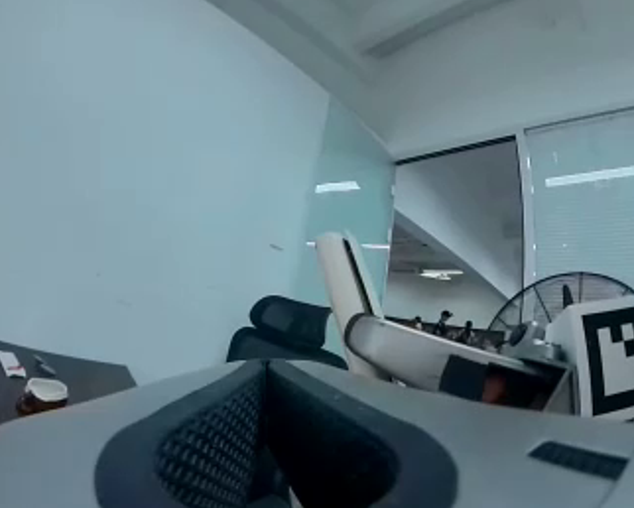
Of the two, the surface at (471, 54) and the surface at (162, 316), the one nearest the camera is the surface at (162, 316).
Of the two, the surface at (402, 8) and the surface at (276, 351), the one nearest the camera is the surface at (276, 351).
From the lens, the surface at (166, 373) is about 46.2 inches away.
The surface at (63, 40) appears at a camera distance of 31.1 inches.
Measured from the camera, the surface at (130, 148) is 41.4 inches away.
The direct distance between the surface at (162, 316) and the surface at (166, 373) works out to 10.3 inches.
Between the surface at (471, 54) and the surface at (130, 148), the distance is 115.1 inches.
